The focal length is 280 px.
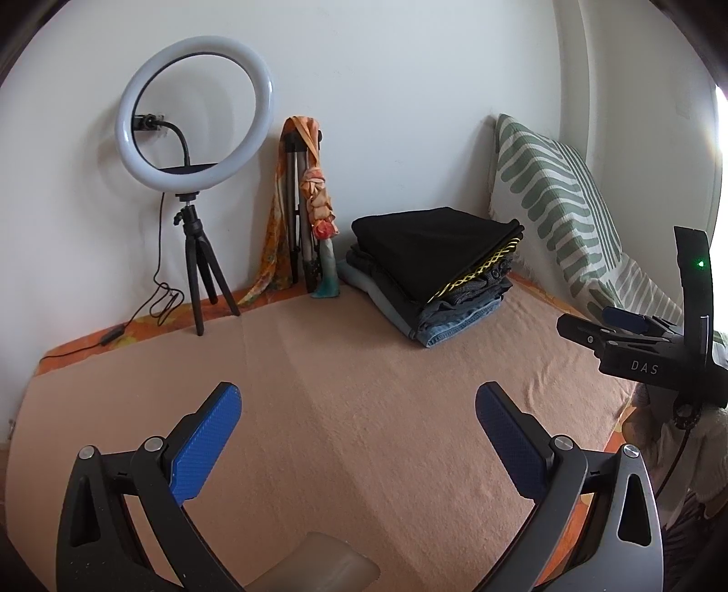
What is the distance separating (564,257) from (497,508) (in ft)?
1.883

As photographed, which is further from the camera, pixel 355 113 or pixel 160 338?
pixel 355 113

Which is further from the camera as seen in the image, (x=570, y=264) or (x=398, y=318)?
(x=570, y=264)

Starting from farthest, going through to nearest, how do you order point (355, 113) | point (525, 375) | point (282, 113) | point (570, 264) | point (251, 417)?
point (570, 264) > point (355, 113) > point (282, 113) > point (525, 375) > point (251, 417)

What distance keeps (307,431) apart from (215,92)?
1.688ft

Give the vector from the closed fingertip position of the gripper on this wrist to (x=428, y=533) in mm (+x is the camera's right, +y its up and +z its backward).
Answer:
(62, -169, -52)

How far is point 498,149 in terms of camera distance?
2.029 ft

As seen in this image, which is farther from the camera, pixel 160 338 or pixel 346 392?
pixel 160 338

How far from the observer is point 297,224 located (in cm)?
47.9

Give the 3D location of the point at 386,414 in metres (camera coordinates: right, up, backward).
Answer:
(0.031, -0.124, -0.299)

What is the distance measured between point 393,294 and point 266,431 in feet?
0.851

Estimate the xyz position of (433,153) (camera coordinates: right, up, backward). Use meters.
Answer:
(0.172, 0.350, -0.566)

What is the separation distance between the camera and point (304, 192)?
0.405m

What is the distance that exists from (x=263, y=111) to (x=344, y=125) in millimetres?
197

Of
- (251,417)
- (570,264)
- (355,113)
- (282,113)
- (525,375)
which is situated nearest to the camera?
(251,417)

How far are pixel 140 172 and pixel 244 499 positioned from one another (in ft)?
1.387

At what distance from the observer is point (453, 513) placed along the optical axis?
19.7 cm

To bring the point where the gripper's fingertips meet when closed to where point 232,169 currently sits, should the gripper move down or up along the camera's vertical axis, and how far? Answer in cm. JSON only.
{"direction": "up", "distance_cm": 22.2}

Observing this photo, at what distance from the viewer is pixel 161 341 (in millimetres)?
380

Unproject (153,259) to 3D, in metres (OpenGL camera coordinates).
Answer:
(-0.371, 0.081, -0.400)

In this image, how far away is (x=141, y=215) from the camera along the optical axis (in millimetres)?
353

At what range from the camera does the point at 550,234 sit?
0.547 meters

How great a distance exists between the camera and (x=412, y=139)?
526 millimetres

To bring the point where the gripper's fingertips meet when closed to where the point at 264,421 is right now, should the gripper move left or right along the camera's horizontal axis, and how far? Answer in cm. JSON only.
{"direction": "left", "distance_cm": 10.7}

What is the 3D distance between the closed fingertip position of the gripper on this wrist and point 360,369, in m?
0.233

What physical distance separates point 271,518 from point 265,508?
0.50 inches

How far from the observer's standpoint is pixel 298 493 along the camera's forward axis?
217 mm
